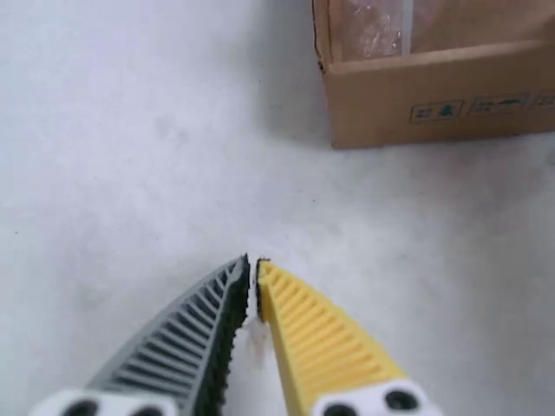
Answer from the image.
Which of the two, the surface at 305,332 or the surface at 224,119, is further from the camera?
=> The surface at 224,119.
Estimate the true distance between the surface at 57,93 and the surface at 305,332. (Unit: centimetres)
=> 25.4 cm.
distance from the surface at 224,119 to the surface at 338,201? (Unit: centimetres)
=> 8.4 cm.
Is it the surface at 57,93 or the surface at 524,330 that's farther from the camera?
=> The surface at 57,93.
